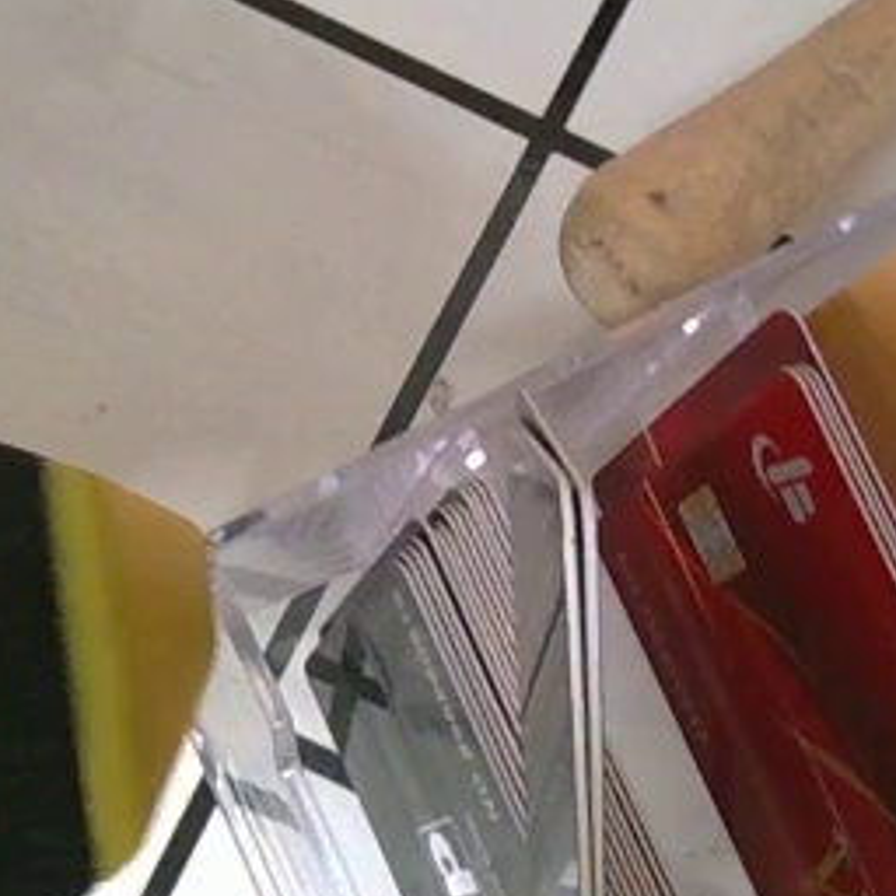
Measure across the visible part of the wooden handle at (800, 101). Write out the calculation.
True span ≈ 1.7 cm
Edges: (772, 61), (846, 167)
Apparent span = √((846 − 772)² + (167 − 61)²) = 129 px
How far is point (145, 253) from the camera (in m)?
0.208
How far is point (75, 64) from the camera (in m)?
0.210
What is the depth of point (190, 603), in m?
0.134
